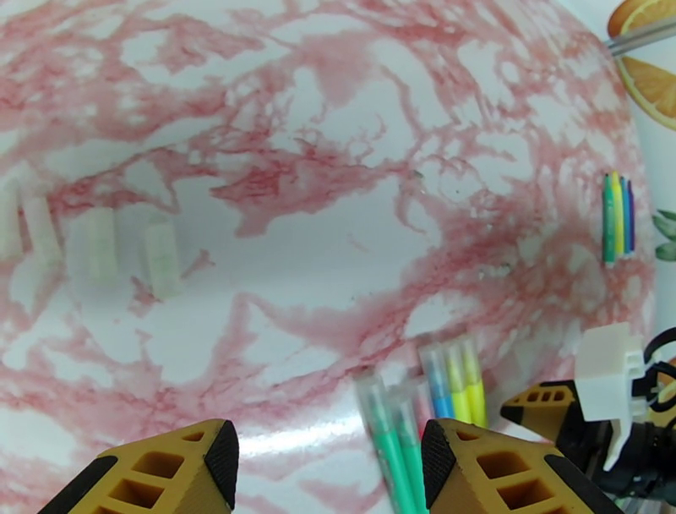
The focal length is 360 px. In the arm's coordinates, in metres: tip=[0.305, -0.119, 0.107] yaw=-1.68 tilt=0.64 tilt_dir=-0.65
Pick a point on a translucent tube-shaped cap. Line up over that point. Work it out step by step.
Translucent tube-shaped cap: pixel (372, 395)
Where the gripper would land: (264, 362)
Error right in the image ≈ 0.065 m
Error up in the image ≈ -0.026 m
Image right, in the arm's axes = (cos(yaw), sin(yaw)) = (cos(-1.68), sin(-1.68)) = (-0.109, -0.994)
Image up, in the arm's axes = (-sin(yaw), cos(yaw)) = (0.994, -0.109)
Move = error right · image right + error up · image up = 0.065 · (-0.109, -0.994) + (-0.026) · (0.994, -0.109) = (-0.033, -0.062) m
New position = tip + move = (0.305, -0.119) + (-0.033, -0.062) = (0.272, -0.181) m
Length of the move = √((-0.033)² + (-0.062)²) = 0.070 m
Lined up to begin with (within 0.02 m)? 0.070 ≥ 0.02, so no
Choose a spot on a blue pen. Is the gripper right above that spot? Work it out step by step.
Blue pen: pixel (433, 359)
Where the gripper would land: (264, 362)
Error right in the image ≈ 0.104 m
Error up in the image ≈ -0.006 m
Image right, in the arm's axes = (cos(yaw), sin(yaw)) = (cos(-1.68), sin(-1.68)) = (-0.109, -0.994)
Image up, in the arm's axes = (-sin(yaw), cos(yaw)) = (0.994, -0.109)
Move = error right · image right + error up · image up = 0.104 · (-0.109, -0.994) + (-0.006) · (0.994, -0.109) = (-0.017, -0.103) m
New position = tip + move = (0.305, -0.119) + (-0.017, -0.103) = (0.288, -0.222) m
Length of the move = √((-0.017)² + (-0.103)²) = 0.104 m
Lined up (within 0.02 m)? 0.104 ≥ 0.02, so no
